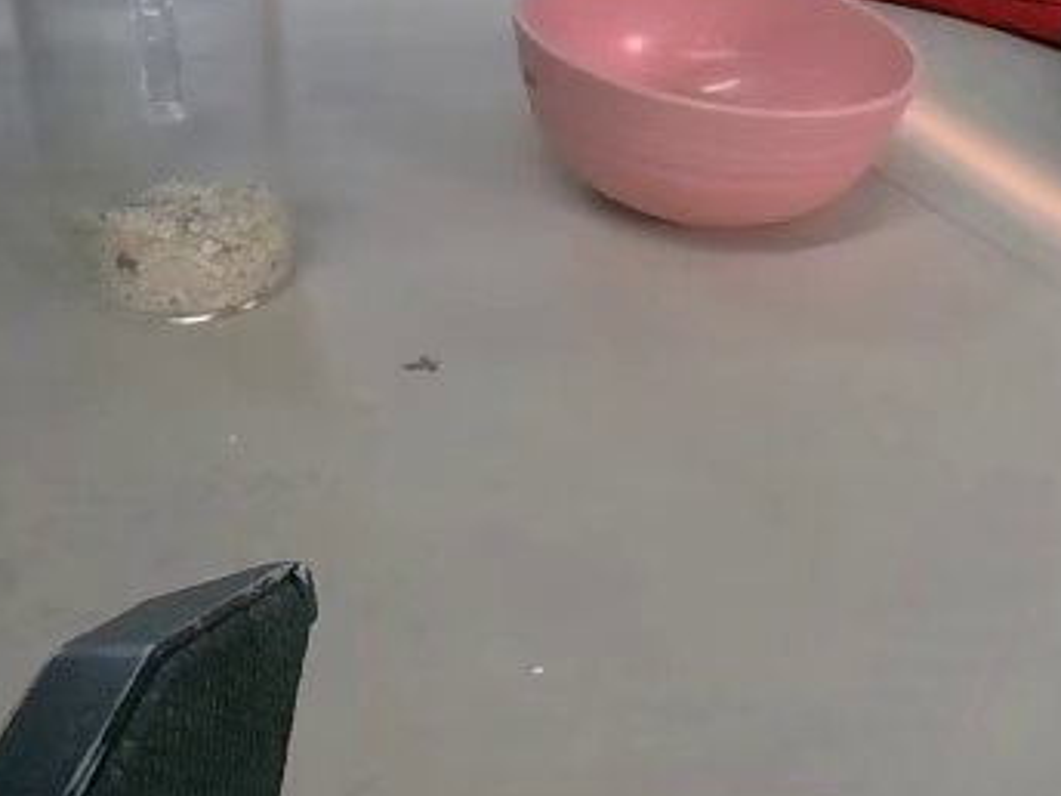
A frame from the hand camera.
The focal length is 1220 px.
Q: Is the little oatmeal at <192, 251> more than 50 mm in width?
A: no
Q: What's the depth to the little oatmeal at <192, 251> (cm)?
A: 33.1
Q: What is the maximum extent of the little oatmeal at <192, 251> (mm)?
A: 54
